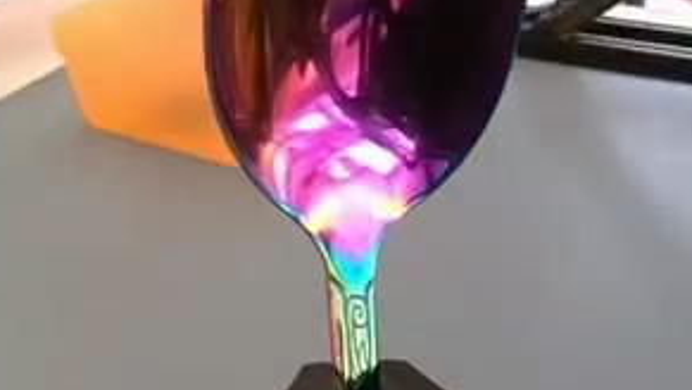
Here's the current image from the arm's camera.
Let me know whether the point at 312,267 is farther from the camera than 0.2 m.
Yes.
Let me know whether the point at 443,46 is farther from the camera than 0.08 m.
Yes.
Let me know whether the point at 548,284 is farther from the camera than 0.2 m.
Yes.
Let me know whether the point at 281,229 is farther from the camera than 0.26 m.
Yes.
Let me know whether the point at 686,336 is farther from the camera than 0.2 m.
Yes.
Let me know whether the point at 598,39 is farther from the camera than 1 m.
No.
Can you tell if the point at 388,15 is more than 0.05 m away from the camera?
Yes.
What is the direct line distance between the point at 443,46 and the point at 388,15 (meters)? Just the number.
0.008
